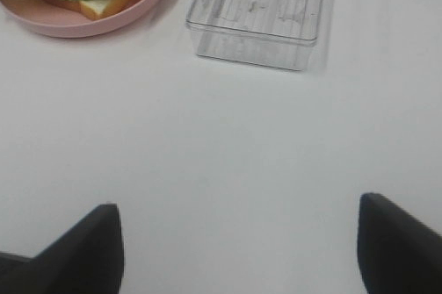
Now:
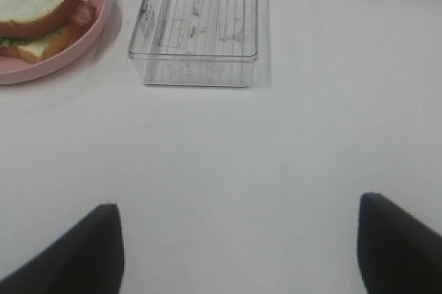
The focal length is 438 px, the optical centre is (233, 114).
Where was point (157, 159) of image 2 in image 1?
[200, 132]
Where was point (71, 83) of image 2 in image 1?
[126, 44]
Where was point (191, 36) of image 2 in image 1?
[250, 11]
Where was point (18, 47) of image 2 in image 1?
[81, 2]
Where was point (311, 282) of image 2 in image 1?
[338, 281]
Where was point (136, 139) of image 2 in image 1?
[182, 109]
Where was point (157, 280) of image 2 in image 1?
[185, 251]
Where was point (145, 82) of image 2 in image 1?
[198, 53]
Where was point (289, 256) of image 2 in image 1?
[319, 251]
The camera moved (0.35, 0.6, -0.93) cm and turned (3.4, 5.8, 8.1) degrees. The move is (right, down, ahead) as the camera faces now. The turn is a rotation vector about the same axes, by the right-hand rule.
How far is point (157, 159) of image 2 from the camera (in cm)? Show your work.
In image 1: (200, 132)
Lens distortion: small
Corrected for the turn = (200, 132) rotated by (-3.4, -5.8, -8.1) degrees = (160, 166)
Disparity in y = 166 - 159 = 7 px, too small to triangulate
Estimated depth ≈ 41.8 cm
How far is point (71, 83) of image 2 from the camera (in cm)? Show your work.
In image 1: (126, 44)
Lens distortion: small
Corrected for the turn = (126, 44) rotated by (-3.4, -5.8, -8.1) degrees = (71, 88)
Disparity in y = 88 - 83 = 5 px, too small to triangulate
Estimated depth ≈ 48.2 cm
